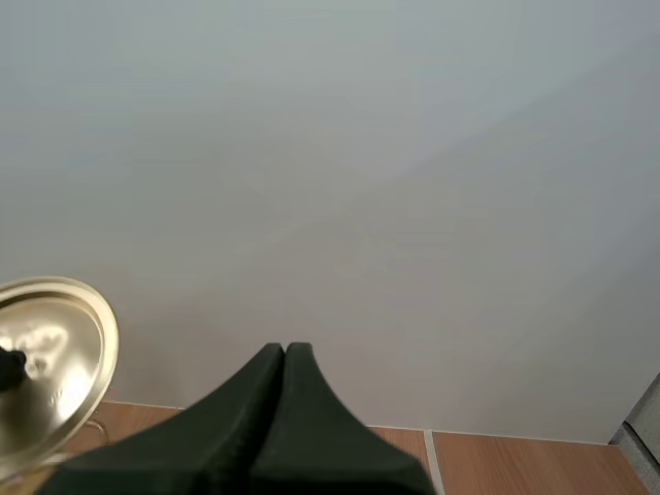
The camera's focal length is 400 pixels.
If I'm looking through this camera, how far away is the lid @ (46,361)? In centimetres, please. 32.8
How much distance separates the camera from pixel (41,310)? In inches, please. 14.0
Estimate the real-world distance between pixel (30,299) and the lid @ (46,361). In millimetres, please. 71
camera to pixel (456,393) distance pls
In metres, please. 0.513
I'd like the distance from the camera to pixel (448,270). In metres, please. 0.417
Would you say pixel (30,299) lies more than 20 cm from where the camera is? yep
